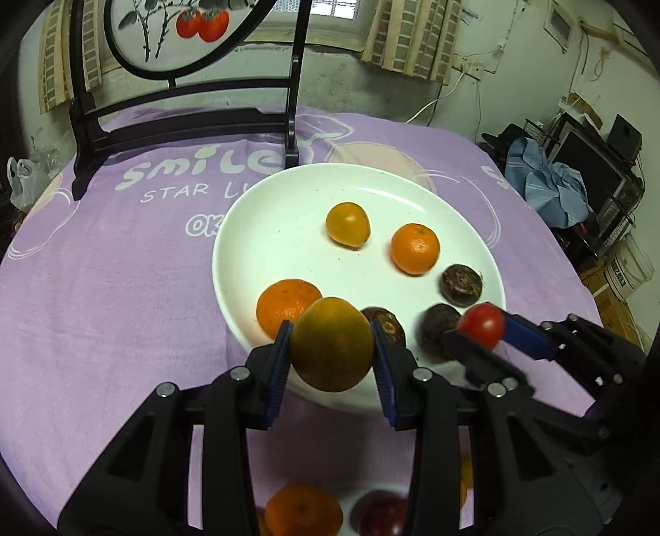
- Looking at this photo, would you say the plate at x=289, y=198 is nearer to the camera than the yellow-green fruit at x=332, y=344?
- No
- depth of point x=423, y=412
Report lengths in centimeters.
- About 6.2 cm
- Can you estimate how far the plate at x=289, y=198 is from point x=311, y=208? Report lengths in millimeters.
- About 25 mm
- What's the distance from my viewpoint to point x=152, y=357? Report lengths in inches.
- About 5.5 in
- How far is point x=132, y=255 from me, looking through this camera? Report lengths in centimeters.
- About 18.5 cm
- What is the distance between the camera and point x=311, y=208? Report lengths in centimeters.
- About 25.0 cm
